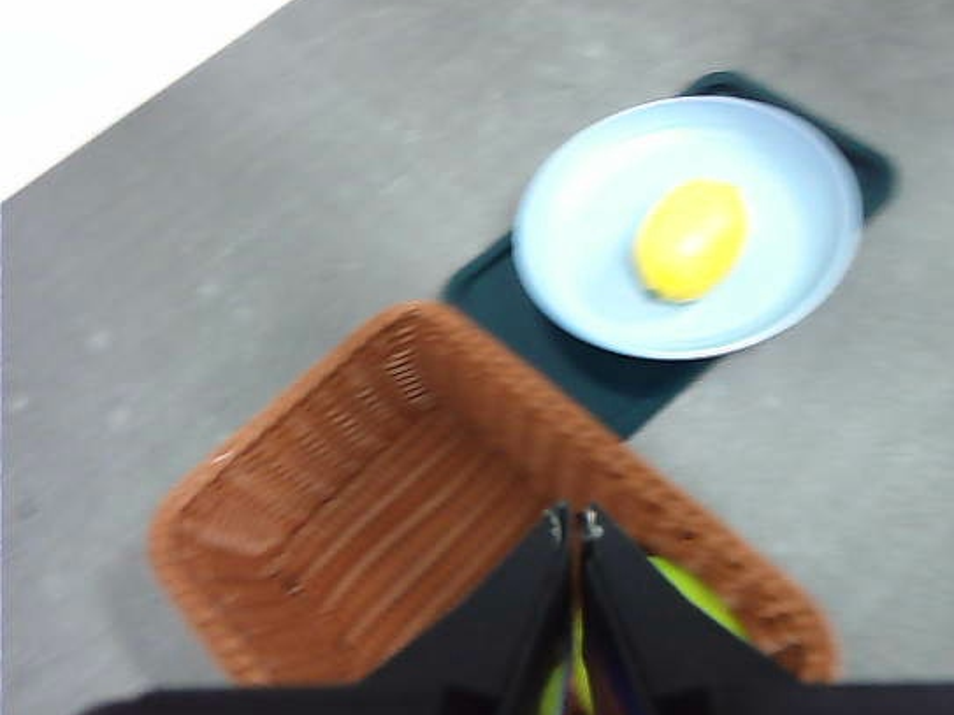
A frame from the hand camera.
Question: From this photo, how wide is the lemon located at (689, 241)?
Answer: About 7.4 cm

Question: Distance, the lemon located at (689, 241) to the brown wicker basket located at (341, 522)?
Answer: About 24.9 cm

